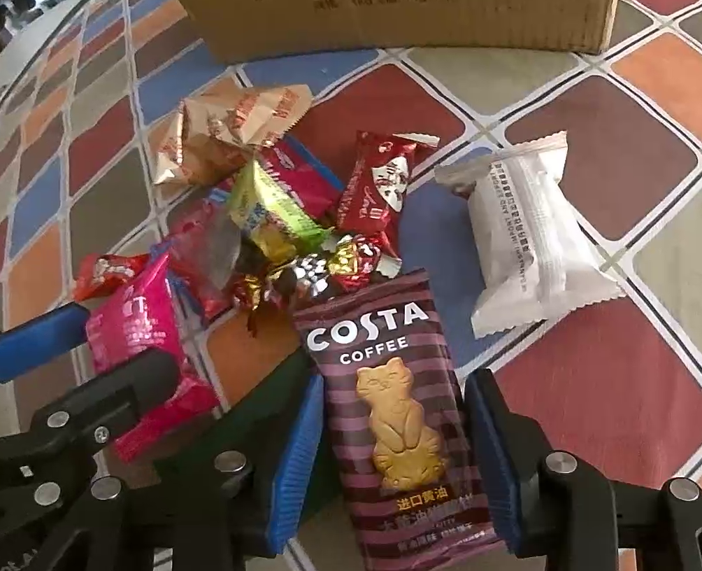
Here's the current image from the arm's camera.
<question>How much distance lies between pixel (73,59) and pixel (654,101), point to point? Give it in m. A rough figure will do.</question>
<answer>Looks like 0.56 metres.</answer>
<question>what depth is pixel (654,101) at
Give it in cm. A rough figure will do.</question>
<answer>Roughly 15 centimetres from the viewpoint.</answer>
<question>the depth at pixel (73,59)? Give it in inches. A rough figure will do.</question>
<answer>The camera is 15 inches from pixel (73,59).</answer>
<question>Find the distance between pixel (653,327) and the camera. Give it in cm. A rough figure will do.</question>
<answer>Roughly 12 centimetres.</answer>
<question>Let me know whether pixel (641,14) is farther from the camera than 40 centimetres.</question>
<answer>no</answer>
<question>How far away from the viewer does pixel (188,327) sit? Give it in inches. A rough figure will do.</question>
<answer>Estimated at 7 inches.</answer>
